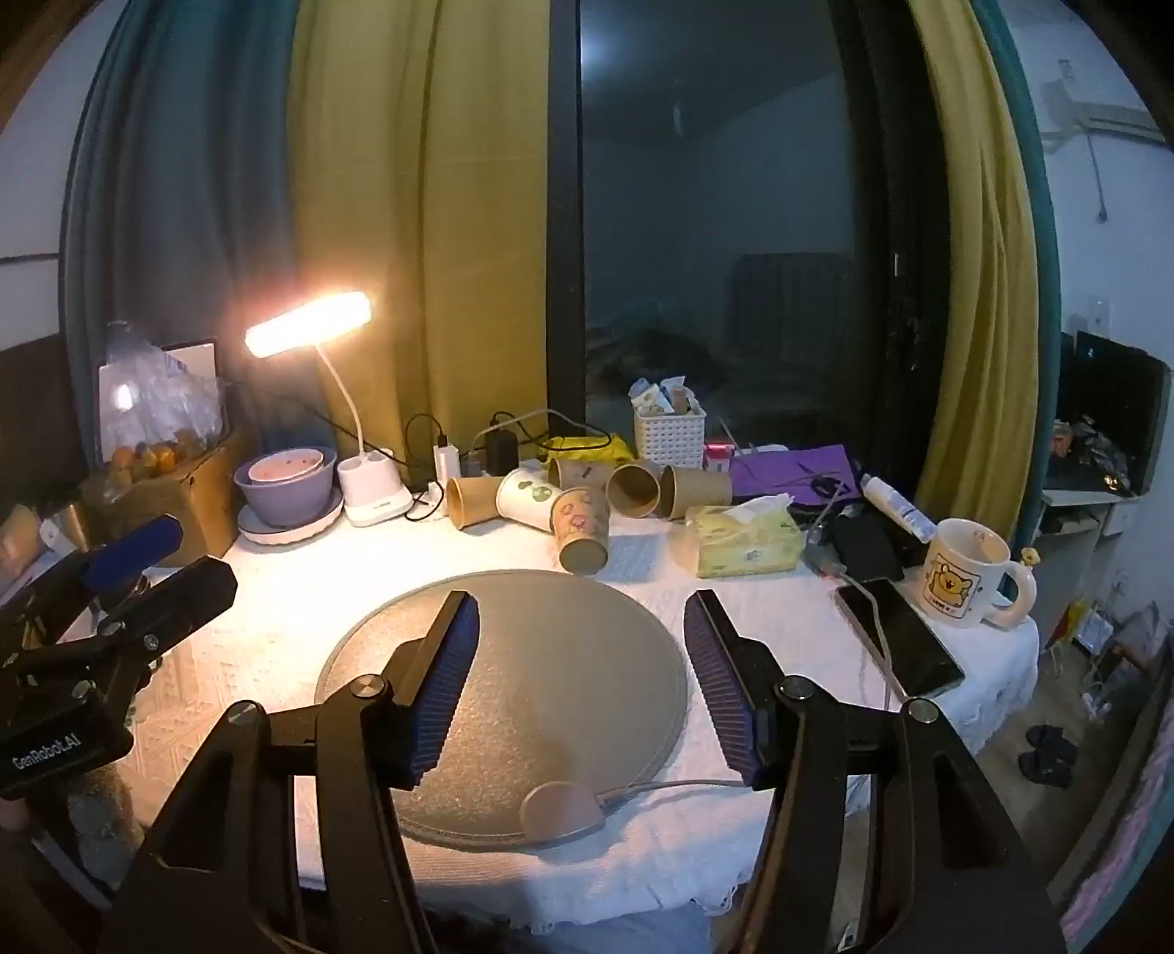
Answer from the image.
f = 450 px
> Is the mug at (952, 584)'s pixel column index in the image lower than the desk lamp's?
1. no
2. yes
1. no
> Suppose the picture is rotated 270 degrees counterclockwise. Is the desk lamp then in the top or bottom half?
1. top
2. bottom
1. top
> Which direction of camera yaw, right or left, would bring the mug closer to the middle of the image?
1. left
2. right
2. right
